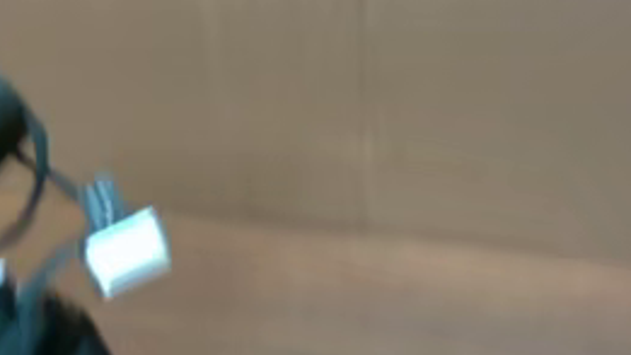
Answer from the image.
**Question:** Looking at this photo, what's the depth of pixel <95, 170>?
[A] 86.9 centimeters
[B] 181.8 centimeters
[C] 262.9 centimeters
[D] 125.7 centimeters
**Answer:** A

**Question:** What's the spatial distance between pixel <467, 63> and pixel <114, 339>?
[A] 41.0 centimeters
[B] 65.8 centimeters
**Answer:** A

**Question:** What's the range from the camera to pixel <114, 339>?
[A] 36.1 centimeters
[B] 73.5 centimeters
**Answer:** B

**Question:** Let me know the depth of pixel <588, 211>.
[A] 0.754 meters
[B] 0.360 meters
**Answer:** A

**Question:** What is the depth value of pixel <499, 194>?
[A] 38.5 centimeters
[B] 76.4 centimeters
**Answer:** B

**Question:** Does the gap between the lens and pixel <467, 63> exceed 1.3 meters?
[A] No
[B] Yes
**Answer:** A

